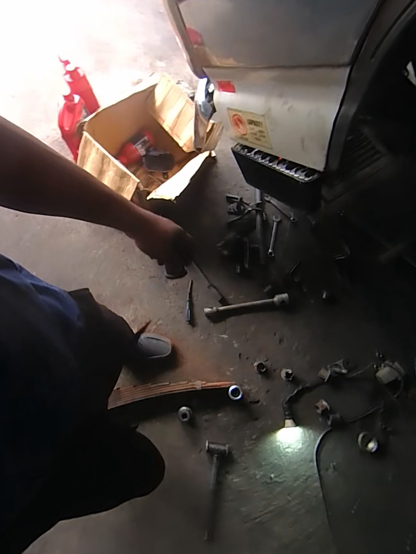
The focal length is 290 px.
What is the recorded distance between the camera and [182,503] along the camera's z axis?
4.029 ft

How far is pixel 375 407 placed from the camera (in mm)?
1301

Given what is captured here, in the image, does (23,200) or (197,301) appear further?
(197,301)

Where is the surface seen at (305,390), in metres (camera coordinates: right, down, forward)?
(0.441, 0.513, 1.319)

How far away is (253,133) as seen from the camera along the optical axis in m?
0.779

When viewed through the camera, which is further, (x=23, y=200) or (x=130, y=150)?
(x=130, y=150)

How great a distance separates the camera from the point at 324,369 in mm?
1341

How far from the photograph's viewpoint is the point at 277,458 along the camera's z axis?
1.271 metres

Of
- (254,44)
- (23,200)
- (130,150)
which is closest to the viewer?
(23,200)

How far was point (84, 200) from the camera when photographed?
420 millimetres

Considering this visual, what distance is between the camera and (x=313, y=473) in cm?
126.9

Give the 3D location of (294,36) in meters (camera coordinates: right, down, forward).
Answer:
(0.278, -0.777, 0.945)

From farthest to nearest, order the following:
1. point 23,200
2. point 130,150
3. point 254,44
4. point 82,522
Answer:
point 130,150
point 82,522
point 254,44
point 23,200

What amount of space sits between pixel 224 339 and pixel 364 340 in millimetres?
701

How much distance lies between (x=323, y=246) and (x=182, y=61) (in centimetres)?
137.8

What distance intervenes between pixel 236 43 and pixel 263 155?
1.790 feet

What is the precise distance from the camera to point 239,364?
1351 mm

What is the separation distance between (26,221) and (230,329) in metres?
1.170

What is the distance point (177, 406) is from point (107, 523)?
0.532m

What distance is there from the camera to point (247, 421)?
4.308 ft

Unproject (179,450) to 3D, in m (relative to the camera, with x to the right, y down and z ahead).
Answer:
(-0.122, 0.754, 1.271)

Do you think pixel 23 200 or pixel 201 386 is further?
pixel 201 386

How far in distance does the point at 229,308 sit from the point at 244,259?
25.0 centimetres
